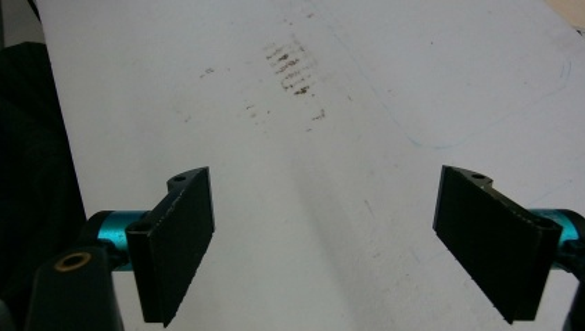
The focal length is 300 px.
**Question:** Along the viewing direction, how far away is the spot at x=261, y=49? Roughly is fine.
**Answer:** Roughly 0.32 m.

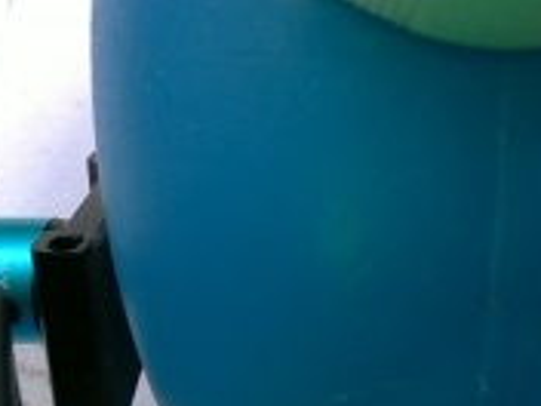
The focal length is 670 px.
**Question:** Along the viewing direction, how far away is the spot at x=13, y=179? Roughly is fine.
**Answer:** Roughly 0.21 m.

